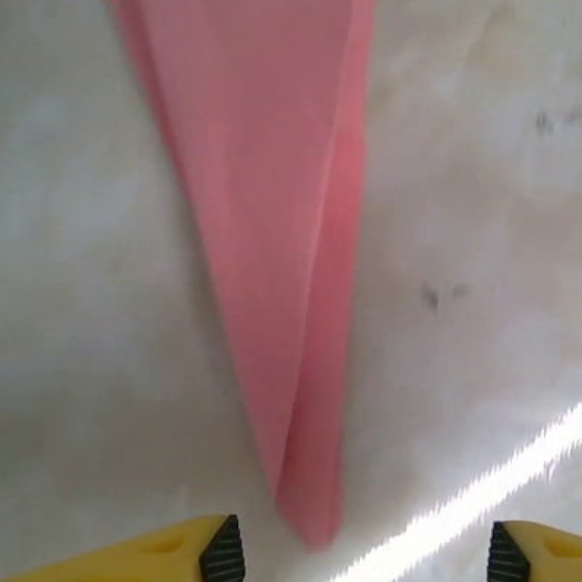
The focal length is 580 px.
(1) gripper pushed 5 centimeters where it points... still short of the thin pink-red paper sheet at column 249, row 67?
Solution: Yes
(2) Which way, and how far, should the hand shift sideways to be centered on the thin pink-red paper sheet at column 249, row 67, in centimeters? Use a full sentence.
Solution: In the left-right direction, the thin pink-red paper sheet at column 249, row 67 is displaced from the claw by 2.7 centimeters left.
